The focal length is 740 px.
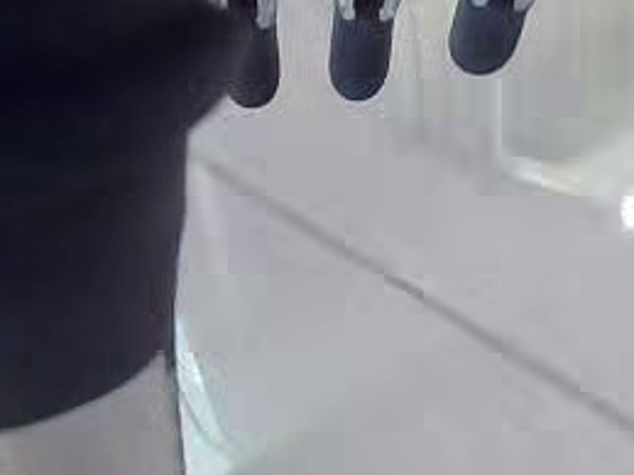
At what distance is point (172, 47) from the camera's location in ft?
0.206

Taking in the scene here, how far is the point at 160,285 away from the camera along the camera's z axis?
0.244 feet

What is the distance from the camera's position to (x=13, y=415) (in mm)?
75

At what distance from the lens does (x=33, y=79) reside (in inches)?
2.15

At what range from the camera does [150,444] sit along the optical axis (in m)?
0.084

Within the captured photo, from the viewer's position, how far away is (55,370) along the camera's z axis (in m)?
0.074

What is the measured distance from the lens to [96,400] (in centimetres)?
7.7

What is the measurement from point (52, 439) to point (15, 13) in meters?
0.047

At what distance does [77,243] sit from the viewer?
0.064 metres

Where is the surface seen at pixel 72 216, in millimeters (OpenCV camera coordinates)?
(-21, -2, 62)

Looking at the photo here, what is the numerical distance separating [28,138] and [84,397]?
3.3 centimetres

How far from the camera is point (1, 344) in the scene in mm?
70

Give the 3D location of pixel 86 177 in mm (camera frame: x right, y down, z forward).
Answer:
(-19, -5, 61)

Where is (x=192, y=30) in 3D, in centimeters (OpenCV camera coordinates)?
(-1.1, -1.8, 6.4)
